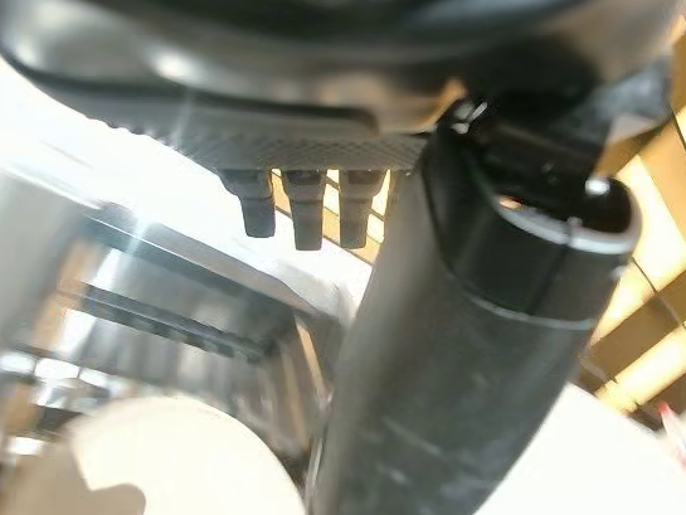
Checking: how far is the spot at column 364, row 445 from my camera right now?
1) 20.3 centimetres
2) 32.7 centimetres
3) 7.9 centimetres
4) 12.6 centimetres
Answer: 3) 7.9 centimetres
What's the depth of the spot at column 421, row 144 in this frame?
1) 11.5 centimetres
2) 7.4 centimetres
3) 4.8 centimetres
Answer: 2) 7.4 centimetres
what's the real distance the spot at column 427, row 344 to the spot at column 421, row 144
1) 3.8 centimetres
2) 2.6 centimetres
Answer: 1) 3.8 centimetres
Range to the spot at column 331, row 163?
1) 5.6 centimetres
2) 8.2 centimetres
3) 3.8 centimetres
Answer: 2) 8.2 centimetres
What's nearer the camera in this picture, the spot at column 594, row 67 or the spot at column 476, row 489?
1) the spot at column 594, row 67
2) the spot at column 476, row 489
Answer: 1) the spot at column 594, row 67
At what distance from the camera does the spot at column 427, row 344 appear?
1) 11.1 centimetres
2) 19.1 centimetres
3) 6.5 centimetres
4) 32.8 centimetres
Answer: 3) 6.5 centimetres
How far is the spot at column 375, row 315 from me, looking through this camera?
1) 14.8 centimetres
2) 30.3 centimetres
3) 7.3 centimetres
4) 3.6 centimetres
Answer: 3) 7.3 centimetres
